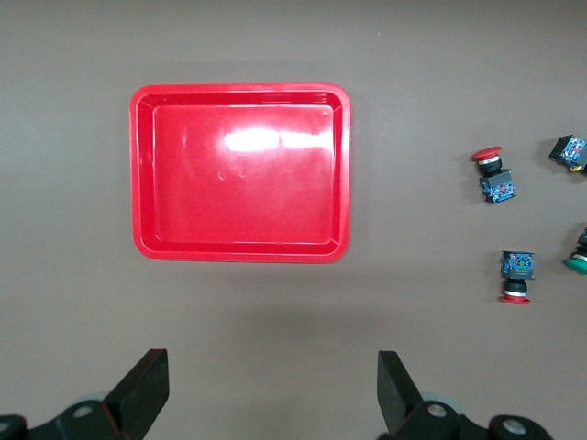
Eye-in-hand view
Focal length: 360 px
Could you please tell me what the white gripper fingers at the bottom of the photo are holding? The gripper fingers are actually black, and they don't appear to be holding anything.
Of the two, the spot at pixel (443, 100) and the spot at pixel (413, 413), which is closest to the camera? the spot at pixel (413, 413)
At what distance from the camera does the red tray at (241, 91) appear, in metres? 0.518 m
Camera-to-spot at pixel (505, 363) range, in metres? 0.563 m
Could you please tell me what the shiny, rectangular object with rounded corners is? A red tray
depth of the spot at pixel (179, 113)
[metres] 0.552 m
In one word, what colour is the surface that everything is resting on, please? Grey
